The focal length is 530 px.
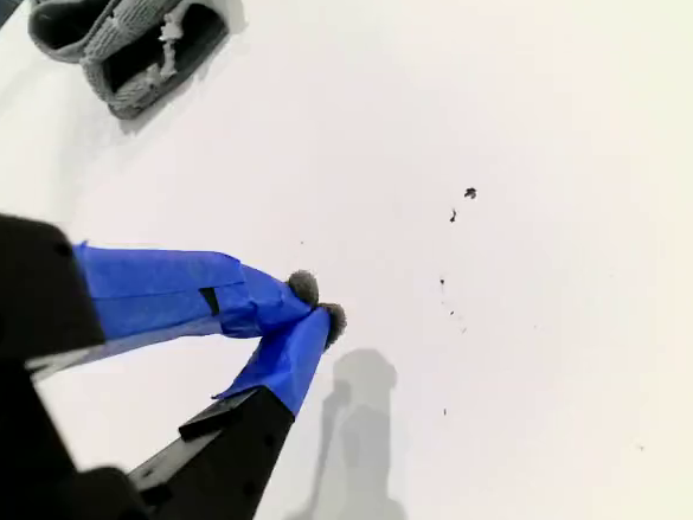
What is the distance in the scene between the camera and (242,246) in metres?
0.210

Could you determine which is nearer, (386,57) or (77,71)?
(386,57)

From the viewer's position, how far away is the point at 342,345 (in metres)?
0.169

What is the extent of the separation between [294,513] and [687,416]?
0.108 m

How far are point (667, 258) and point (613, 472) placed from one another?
0.050 meters

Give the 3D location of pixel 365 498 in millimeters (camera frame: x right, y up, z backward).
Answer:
(5, -66, -148)

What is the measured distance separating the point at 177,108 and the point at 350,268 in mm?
151

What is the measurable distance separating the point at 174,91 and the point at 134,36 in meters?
0.030

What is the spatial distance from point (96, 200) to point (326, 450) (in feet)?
0.653

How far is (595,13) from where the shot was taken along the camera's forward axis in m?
0.151

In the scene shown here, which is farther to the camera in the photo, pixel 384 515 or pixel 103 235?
pixel 103 235

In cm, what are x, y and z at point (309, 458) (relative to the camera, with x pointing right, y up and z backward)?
(-1.1, -6.0, -16.3)

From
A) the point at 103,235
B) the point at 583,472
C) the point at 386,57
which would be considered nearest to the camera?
the point at 583,472

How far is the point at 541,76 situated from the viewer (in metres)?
0.156

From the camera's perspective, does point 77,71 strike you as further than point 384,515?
Yes

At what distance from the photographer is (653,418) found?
115 mm

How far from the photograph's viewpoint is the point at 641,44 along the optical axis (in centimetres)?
14.0

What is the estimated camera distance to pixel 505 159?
0.155 metres

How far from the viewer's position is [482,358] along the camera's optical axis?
0.141 metres

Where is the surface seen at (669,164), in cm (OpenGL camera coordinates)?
(7.8, 2.3, -12.8)

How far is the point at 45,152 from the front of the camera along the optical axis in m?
0.343

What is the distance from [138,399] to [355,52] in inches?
6.26

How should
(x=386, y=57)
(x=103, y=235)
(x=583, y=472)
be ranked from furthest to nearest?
(x=103, y=235) > (x=386, y=57) > (x=583, y=472)
